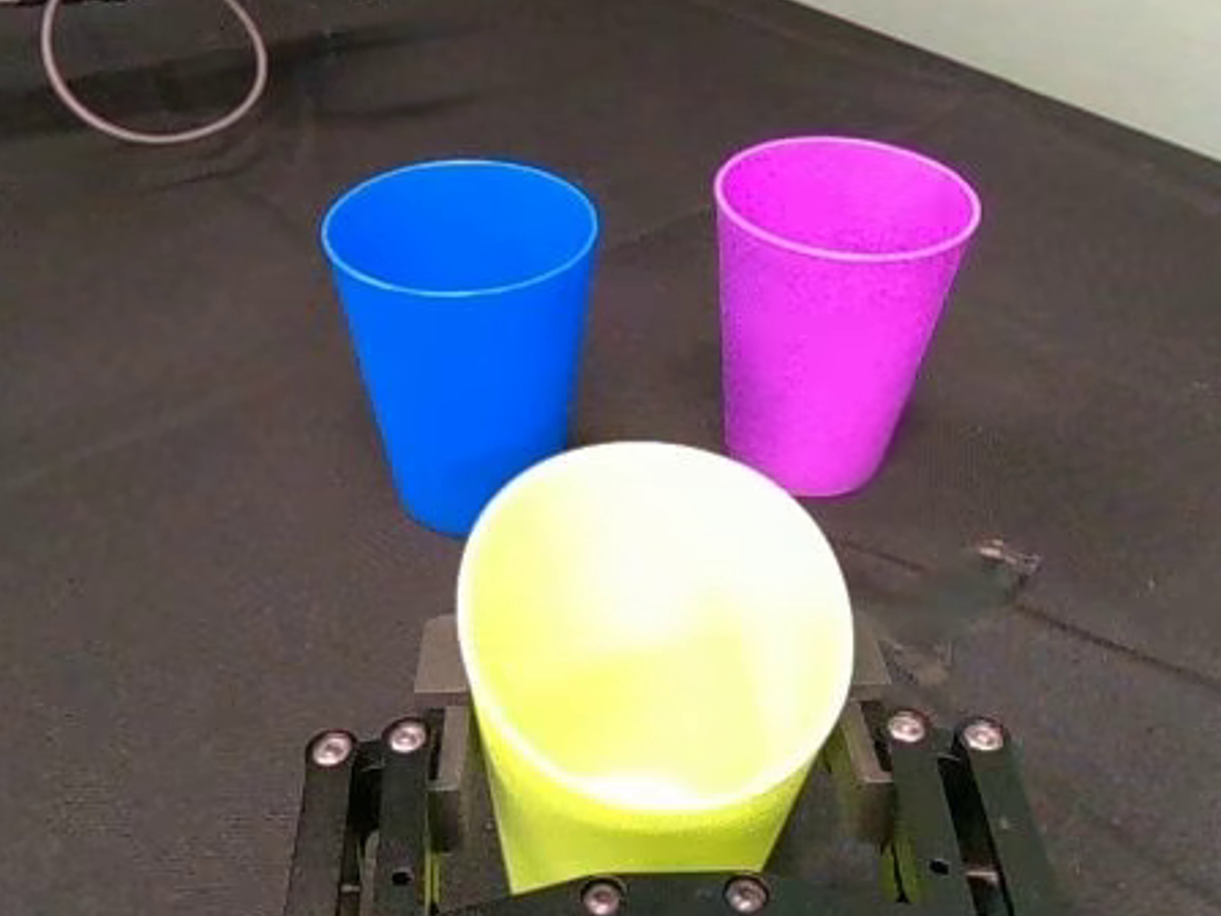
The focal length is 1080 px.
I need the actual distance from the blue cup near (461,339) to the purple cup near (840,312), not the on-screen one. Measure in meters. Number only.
0.087
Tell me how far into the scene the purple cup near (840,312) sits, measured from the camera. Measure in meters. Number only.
0.247
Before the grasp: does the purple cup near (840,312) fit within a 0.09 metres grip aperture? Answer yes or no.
yes
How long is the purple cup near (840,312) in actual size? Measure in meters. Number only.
0.096
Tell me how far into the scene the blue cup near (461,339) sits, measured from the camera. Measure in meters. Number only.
0.230
